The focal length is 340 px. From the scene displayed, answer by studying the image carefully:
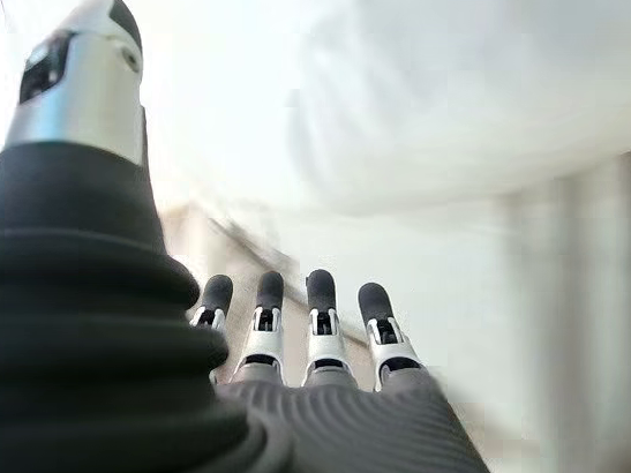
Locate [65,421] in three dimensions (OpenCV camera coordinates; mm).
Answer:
(-31, 23, 39)

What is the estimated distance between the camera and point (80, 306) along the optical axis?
0.046m

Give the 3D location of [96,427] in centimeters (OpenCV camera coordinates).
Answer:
(-2.8, 2.5, 4.0)

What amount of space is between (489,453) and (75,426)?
536 mm

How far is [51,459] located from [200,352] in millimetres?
25

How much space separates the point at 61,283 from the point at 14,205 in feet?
0.048

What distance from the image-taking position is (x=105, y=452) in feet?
0.130

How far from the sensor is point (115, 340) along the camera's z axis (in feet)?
0.149

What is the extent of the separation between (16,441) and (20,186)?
0.117 ft

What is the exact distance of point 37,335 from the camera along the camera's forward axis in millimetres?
39

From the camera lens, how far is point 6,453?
3.4cm

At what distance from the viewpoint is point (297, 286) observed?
77.8cm

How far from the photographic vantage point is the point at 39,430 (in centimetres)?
3.7

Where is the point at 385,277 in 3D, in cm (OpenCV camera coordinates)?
(9.5, 5.7, 48.3)

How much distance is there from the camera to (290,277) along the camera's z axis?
792 millimetres

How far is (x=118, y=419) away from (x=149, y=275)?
0.072 ft

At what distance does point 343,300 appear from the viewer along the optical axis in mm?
618
